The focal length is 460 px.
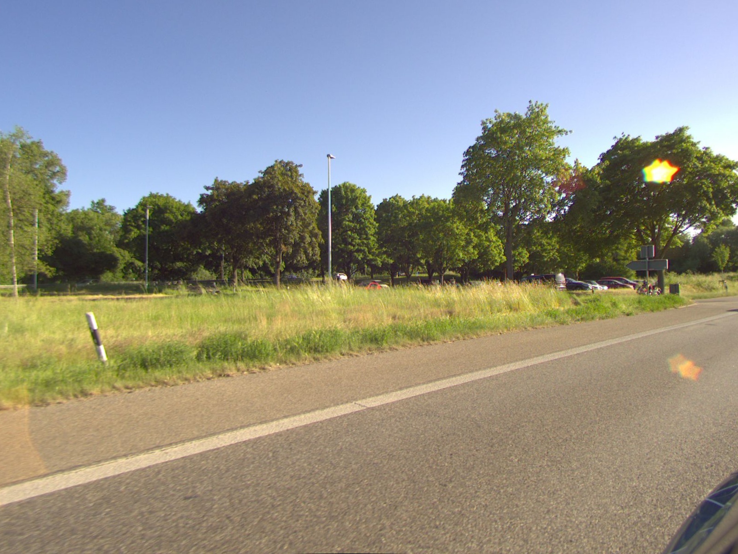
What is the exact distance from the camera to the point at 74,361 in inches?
300

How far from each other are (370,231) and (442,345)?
60.4m

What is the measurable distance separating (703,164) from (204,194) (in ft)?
149

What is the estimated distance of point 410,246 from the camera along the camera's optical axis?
59.7 metres

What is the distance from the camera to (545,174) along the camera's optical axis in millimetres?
34486

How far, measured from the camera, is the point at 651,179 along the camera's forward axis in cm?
3364

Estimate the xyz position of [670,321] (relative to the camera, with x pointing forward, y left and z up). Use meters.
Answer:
(15.45, -9.88, -1.39)

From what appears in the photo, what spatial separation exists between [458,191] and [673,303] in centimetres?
1684

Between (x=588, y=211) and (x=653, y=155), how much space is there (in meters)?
6.02

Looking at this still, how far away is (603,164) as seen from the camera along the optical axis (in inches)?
1318

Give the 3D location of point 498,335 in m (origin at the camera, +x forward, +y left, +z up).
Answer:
(11.36, -3.16, -1.39)

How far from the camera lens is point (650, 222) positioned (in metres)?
38.3

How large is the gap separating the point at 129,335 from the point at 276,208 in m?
28.4

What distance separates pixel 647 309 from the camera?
2027 centimetres

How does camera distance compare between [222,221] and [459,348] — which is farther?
[222,221]

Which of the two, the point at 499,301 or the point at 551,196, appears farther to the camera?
the point at 551,196

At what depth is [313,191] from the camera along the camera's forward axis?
44410 millimetres

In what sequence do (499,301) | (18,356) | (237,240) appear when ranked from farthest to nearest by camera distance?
(237,240)
(499,301)
(18,356)

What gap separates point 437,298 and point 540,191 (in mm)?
17867

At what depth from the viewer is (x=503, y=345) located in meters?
9.92

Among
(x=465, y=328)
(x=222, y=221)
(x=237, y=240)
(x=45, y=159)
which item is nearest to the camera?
(x=465, y=328)

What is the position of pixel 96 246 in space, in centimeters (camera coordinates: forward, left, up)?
(6822, 4162, 445)

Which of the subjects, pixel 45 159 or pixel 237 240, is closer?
pixel 237 240
